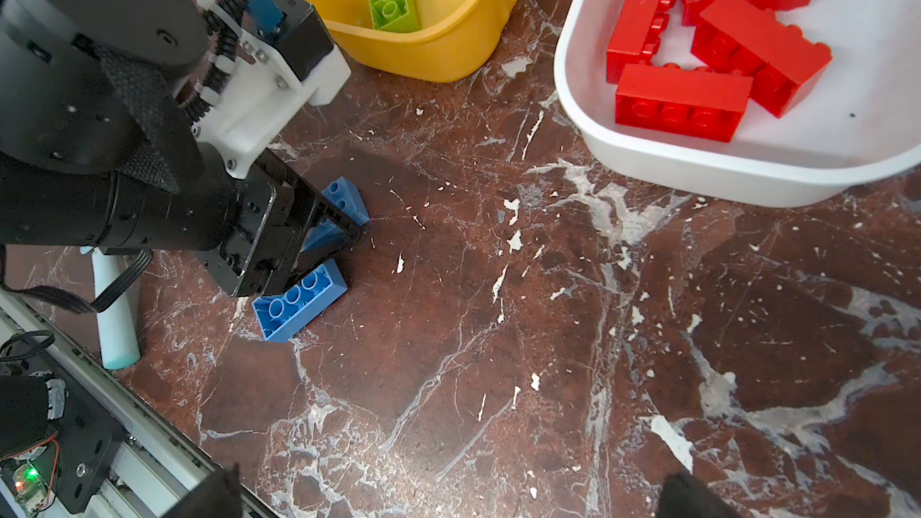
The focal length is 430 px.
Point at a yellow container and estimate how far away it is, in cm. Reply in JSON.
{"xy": [465, 14], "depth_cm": 25.6}
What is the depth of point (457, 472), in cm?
25.6
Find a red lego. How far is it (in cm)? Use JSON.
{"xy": [743, 41], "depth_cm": 22.4}
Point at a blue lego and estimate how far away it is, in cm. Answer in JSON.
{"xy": [284, 314], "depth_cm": 30.7}
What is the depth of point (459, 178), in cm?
30.4
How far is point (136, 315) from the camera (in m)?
0.39
